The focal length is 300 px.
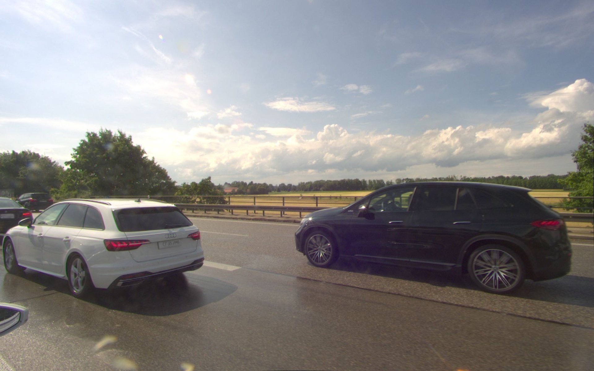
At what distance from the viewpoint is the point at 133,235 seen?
167 inches

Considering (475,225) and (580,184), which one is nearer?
(475,225)

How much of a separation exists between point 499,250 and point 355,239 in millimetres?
2250

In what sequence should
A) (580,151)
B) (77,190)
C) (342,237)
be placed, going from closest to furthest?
(342,237), (580,151), (77,190)

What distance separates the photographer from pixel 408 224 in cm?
521

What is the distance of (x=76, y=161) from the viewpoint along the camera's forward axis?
1394 inches

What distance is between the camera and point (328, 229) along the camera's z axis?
6.39m

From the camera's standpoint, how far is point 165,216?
5706 millimetres

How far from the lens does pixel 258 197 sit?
19687 mm

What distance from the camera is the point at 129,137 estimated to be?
3775 cm

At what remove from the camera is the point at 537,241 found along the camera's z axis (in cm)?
425

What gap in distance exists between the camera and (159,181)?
39.7 meters

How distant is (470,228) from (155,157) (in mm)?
42928

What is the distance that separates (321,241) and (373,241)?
1049mm

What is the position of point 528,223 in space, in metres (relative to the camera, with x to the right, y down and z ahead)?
(3.29, 0.45, 4.33)

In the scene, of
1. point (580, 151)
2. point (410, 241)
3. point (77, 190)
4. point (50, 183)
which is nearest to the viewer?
point (410, 241)

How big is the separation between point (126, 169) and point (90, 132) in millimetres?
6117

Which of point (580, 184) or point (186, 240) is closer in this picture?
point (186, 240)

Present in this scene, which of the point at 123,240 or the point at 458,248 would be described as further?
the point at 458,248

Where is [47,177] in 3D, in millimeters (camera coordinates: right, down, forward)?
(-38957, -2083, 47362)

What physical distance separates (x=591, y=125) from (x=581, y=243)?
1744 cm

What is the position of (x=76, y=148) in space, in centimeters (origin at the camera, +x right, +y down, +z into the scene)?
(-2623, -485, 3608)

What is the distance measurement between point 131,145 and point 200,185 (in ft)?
30.5
